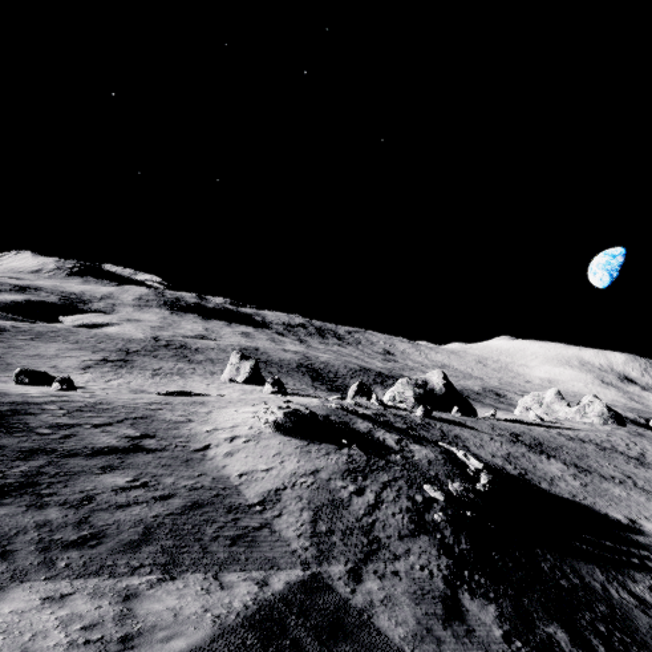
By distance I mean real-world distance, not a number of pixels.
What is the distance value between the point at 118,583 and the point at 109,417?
13079 mm

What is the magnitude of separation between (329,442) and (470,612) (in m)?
11.8

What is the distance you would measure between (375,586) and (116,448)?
414 inches

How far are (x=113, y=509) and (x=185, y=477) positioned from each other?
12.3ft

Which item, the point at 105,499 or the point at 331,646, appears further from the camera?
the point at 105,499

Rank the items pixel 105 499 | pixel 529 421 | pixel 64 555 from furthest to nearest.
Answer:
pixel 529 421, pixel 105 499, pixel 64 555

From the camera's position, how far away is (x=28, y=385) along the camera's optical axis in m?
36.0

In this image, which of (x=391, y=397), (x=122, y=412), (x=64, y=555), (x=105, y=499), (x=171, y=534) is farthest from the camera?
(x=391, y=397)

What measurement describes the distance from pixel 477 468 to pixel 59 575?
22029 mm

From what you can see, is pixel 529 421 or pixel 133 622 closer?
pixel 133 622

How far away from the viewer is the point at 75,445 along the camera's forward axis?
1488cm

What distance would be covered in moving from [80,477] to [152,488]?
81.3 inches

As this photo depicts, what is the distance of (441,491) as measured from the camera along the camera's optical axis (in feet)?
61.0

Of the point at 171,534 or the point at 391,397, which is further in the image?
the point at 391,397

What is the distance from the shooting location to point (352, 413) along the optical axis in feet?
108

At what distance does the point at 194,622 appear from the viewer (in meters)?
6.80

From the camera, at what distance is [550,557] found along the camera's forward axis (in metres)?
17.1

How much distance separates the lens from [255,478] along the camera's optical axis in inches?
636

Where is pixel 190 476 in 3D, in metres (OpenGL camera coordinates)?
(-4.84, -5.46, -14.89)

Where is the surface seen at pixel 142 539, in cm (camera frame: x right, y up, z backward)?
(-438, -518, -989)

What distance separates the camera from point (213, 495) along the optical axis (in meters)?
13.7

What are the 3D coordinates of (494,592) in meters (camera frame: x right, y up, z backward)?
(5.26, -8.41, -12.83)

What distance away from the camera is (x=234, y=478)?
15.8m
